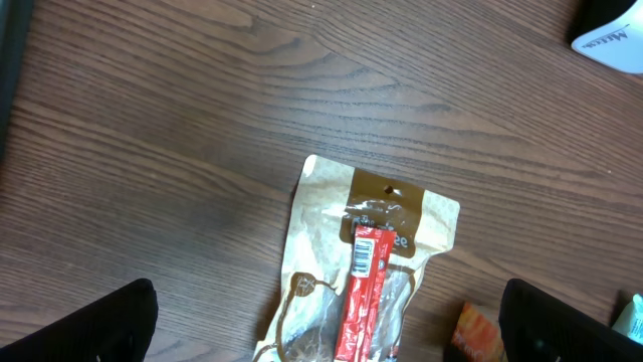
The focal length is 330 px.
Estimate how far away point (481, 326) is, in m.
0.301
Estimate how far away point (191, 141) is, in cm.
26.3
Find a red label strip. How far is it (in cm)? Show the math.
Pixel: (374, 263)
Endpoints: (347, 292), (380, 297)
Span in pixels = sqrt((380 - 347)^2 + (297 - 292)^2) = 33 px
Physical span: about 2.8 cm
Depth = focal length * physical span / span in pixels = 330 * 2.8 / 33 = 28.0 cm
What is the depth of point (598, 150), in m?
0.328
